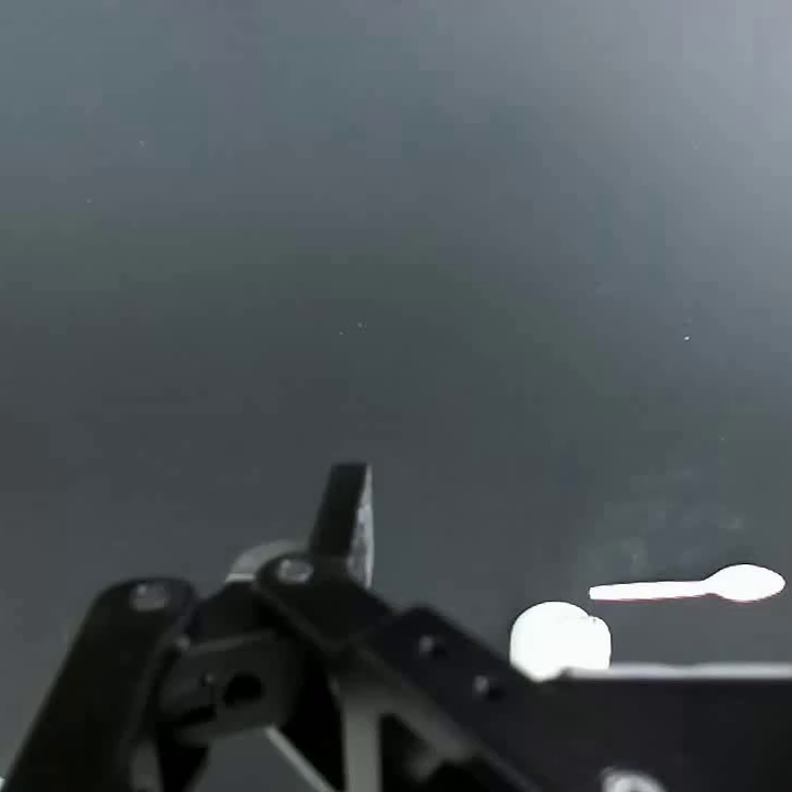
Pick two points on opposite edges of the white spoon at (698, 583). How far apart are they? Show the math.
Physical size ~ 12.9 cm
Endpoints: (620, 583), (784, 583)
Size in pixels = 784 - 620 = 164 px
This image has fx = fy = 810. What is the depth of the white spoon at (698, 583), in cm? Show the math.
Depth = focal length * physical size / size in pixels = 810 * 12.9 / 164 = 63.7 cm
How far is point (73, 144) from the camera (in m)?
0.510
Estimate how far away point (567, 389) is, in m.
0.574
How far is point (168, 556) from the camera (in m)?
0.641
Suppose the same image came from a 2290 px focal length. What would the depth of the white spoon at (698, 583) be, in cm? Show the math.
Depth = focal length * physical size / size in pixels = 2290 * 12.9 / 164 = 180.1 cm
